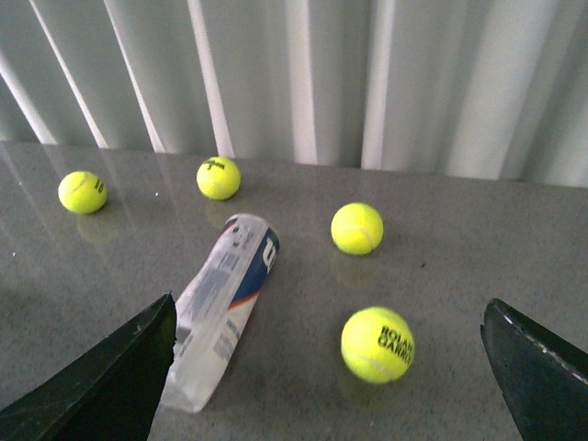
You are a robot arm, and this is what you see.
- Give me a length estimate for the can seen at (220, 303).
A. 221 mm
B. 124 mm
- A. 221 mm
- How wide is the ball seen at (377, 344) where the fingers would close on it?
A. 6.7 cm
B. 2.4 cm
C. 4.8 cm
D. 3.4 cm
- A. 6.7 cm
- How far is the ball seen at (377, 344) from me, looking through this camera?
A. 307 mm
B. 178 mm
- A. 307 mm
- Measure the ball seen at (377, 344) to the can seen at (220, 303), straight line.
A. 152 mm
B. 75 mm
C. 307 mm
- A. 152 mm
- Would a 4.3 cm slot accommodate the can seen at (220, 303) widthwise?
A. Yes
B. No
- B. No
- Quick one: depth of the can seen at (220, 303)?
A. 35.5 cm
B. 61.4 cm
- A. 35.5 cm
